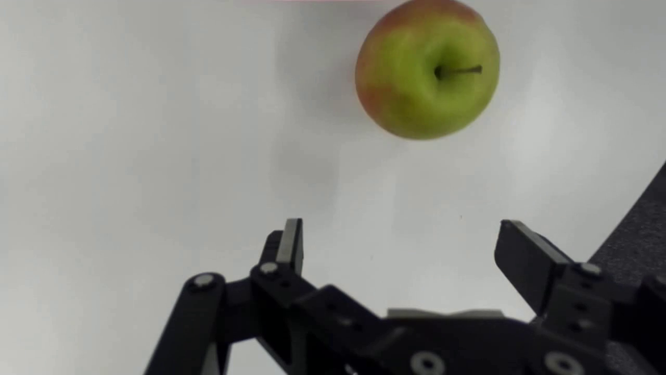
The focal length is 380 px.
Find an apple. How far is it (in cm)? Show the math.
Position in the image: (428, 55)
Edges: (355, 69), (498, 69)
Size in pixels = 498 - 355 = 143 px
Real size ~ 6.8 cm
Distance from the camera = focal length * real size / size in pixels = 380 * 6.8 / 143 = 18.1 cm
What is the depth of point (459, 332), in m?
0.095
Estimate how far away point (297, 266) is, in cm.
13.6
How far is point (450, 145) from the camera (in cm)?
24.7
